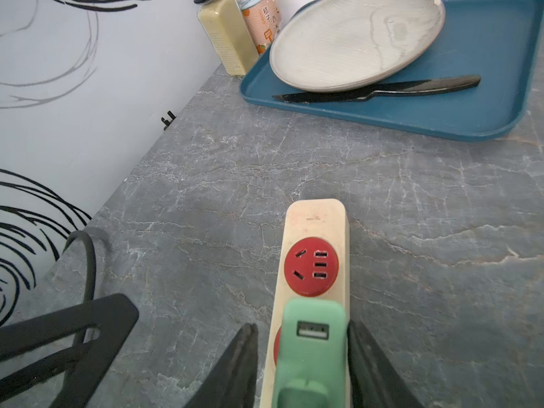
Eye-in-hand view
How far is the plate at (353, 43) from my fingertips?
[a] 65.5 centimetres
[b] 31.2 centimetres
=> b
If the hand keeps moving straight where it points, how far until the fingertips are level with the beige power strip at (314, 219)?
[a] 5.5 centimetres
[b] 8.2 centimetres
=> b
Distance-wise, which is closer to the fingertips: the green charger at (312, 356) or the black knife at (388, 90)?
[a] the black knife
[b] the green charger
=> b
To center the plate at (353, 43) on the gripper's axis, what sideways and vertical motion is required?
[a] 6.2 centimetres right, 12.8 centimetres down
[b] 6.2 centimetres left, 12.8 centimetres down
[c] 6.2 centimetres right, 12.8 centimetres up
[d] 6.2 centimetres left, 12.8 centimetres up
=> c
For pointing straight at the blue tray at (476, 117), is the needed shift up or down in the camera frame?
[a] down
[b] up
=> b
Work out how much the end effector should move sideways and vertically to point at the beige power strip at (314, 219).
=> 0.8 centimetres right, 0.4 centimetres up.
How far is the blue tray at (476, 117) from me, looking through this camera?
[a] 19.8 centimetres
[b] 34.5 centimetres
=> a
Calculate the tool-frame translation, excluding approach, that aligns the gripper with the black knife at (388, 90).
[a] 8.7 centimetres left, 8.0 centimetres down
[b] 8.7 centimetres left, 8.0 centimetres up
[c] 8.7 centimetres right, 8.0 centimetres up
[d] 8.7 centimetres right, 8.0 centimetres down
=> c
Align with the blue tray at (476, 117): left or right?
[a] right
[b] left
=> a
